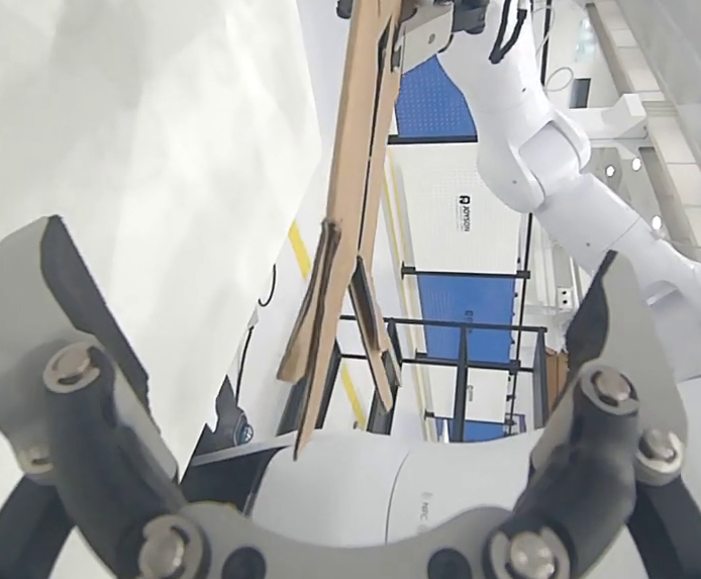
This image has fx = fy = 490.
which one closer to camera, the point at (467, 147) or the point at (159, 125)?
point at (159, 125)
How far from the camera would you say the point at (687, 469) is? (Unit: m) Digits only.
0.382
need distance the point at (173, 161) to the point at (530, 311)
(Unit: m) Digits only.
4.597
